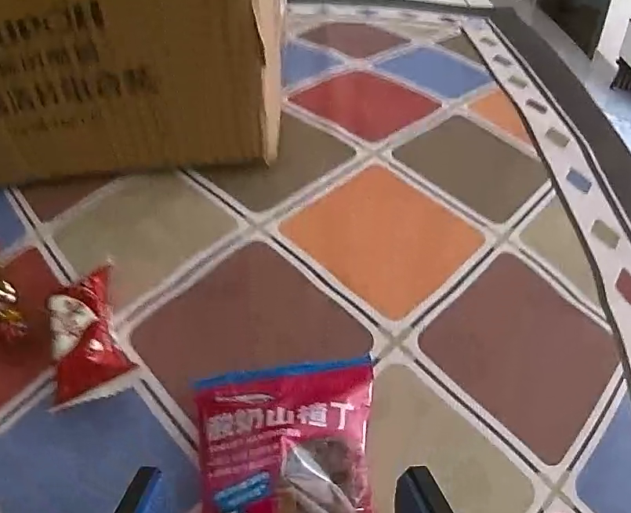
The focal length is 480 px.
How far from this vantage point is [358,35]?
0.348 metres

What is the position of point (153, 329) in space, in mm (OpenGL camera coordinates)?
(-59, -26, -168)

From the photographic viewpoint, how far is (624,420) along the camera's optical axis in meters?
0.145

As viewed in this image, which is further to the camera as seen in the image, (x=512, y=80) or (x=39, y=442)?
(x=512, y=80)

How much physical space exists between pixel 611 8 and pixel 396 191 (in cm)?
260.5

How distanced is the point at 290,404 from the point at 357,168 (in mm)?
132

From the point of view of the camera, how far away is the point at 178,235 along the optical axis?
0.200 meters

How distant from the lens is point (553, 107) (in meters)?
0.288

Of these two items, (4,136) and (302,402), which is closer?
(302,402)

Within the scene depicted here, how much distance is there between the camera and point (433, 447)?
14.1 centimetres

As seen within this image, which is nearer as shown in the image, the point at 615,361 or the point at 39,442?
the point at 39,442

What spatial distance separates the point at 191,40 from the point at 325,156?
0.090m

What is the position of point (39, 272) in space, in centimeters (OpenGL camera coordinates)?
(-12.0, -0.3, -18.7)

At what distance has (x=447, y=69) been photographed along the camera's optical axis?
312 millimetres

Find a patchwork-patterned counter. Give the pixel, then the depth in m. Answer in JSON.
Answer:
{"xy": [378, 229], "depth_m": 0.202}

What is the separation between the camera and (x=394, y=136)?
0.249 meters

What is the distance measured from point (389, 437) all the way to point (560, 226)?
0.136 m

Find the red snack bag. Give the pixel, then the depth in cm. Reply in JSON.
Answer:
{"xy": [291, 503], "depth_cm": 11.2}

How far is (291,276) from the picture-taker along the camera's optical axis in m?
0.185
